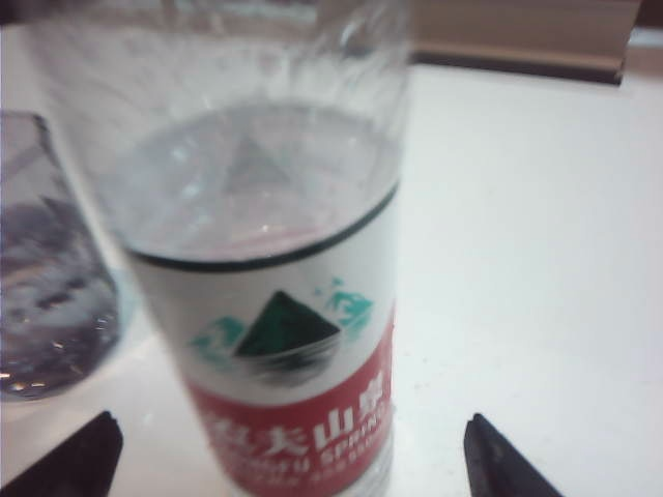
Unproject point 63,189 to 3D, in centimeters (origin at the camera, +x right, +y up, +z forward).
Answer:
(-10.8, 2.3, 18.7)

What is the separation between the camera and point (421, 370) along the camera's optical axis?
0.209m

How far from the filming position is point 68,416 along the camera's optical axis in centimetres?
20.1

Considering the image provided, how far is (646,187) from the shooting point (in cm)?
31.0

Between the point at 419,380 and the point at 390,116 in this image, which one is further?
the point at 390,116

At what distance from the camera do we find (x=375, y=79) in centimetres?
48.2

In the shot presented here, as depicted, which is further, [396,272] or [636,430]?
[396,272]

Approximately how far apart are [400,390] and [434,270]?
0.262ft

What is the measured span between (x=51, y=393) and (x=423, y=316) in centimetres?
17.4

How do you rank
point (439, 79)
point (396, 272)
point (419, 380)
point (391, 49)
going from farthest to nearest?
point (391, 49), point (439, 79), point (396, 272), point (419, 380)

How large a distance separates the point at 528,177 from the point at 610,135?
9.8cm

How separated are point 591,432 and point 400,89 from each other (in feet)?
1.187

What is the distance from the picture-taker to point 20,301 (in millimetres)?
185

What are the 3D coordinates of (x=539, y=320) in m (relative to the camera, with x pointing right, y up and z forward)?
(0.097, -0.035, 0.228)

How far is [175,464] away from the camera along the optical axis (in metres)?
0.182

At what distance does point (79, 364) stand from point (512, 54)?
0.523m

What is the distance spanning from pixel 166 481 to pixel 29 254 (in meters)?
0.100

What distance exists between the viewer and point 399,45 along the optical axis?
0.574 m

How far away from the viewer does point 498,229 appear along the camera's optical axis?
0.285 meters

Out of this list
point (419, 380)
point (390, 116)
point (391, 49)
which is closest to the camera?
point (419, 380)

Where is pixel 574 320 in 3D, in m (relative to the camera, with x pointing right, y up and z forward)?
(0.113, -0.035, 0.227)

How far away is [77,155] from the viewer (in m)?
0.382
